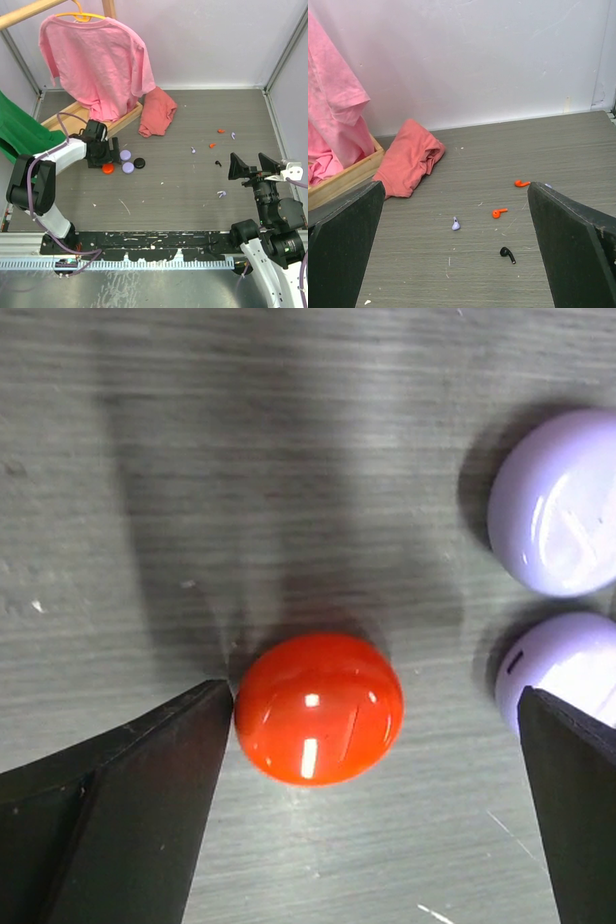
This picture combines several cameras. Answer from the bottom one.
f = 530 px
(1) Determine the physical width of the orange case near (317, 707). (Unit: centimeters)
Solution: approx. 4.6 cm
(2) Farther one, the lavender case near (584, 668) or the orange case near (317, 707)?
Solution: the lavender case
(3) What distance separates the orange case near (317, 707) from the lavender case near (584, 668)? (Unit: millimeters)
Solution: approx. 82 mm
